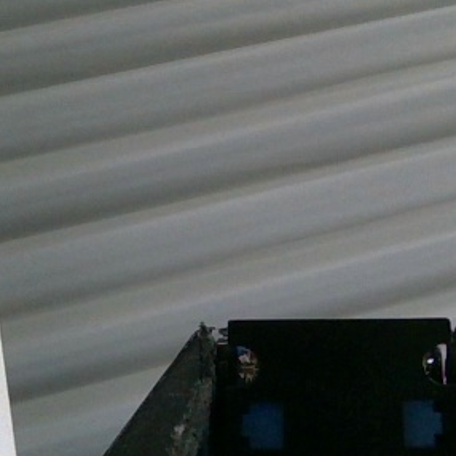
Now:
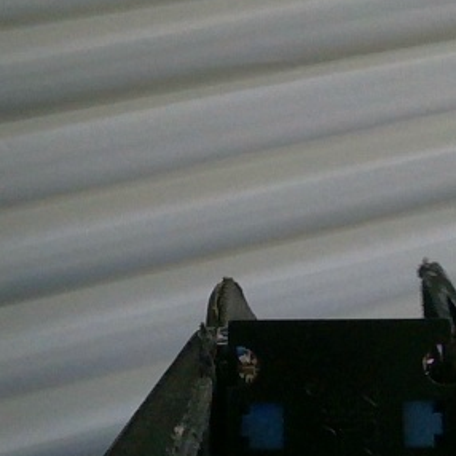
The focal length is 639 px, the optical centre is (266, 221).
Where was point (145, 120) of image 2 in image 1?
[190, 216]
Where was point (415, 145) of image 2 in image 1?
[436, 228]
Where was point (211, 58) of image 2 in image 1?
[246, 160]
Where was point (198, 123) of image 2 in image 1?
[237, 217]
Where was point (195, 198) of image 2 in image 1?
[236, 284]
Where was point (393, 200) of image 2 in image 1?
[418, 279]
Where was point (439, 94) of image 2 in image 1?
[455, 181]
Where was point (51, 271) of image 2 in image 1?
[108, 354]
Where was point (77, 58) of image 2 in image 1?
[131, 165]
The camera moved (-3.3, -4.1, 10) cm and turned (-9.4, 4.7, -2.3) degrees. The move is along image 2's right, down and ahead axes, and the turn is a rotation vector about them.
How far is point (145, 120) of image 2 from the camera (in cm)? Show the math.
Match in image 1: (190, 216)
Lens distortion: small
Corrected for the turn = (190, 216) rotated by (9.4, -4.7, 2.3) degrees = (137, 105)
Disparity in y = 105 - 120 = -15 px
Pixels from centre = 105 - 221 = -116 px
Depth = (focal length * move down - pixels from centre * move ahead) / disparity = (639 * (-4.1) - (-116) * 10) / (-15) = (-2619.9 - (-1160)) / (-15) = -1459.9 / (-15) = 97.3 cm
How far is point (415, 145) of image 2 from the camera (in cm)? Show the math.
Match in image 1: (436, 228)
Lens distortion: small
Corrected for the turn = (436, 228) rotated by (9.4, -4.7, 2.3) degrees = (384, 129)
Disparity in x = 384 - 415 = -31 px
Pixels from centre = 384 - 266 = 118 px
Depth = (focal length * move right - pixels from centre * move ahead) / disparity = (639 * (-3.3) - 118 * 10) / (-31) = (-2108.7 - 1180) / (-31) = -3288.7 / (-31) = 106.1 cm
